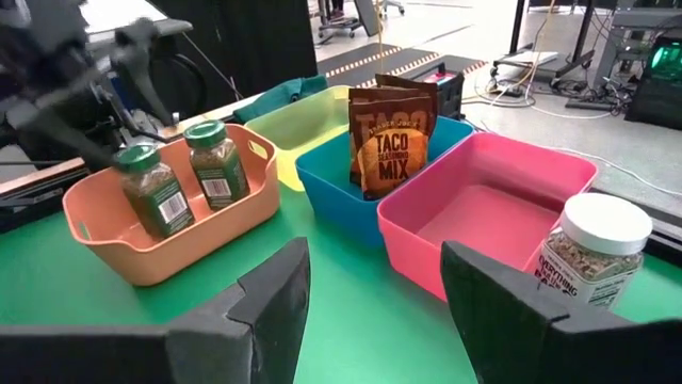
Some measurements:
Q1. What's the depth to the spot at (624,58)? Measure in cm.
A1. About 232.8 cm

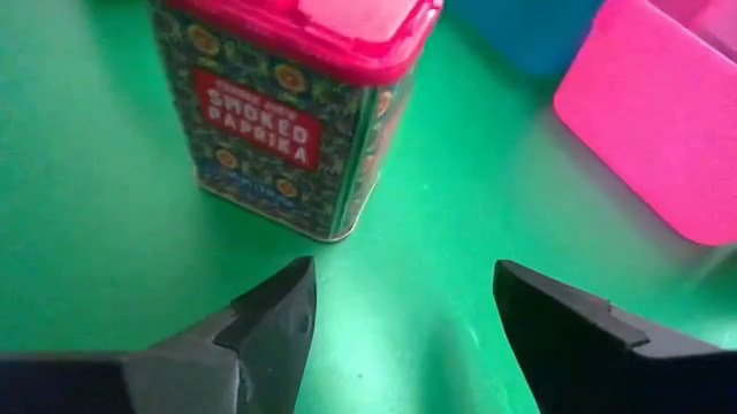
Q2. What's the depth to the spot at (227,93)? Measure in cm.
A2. About 9.3 cm

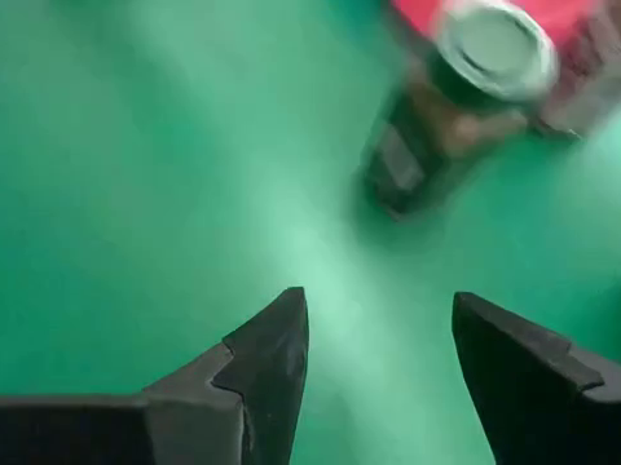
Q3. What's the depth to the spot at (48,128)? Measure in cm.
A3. About 23.5 cm

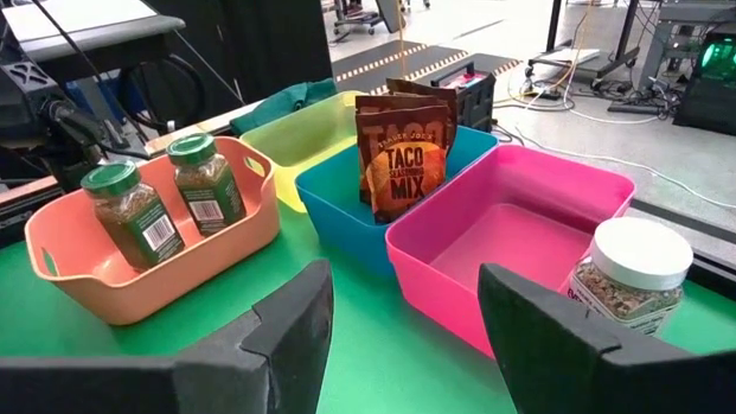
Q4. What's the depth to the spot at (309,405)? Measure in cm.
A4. About 8.6 cm

